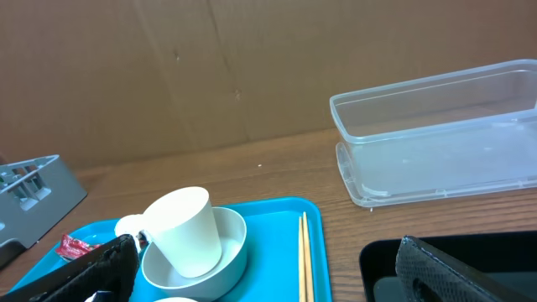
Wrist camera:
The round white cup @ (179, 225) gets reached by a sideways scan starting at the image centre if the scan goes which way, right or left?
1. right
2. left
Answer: 2
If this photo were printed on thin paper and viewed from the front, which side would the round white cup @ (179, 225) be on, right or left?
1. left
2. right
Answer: 1
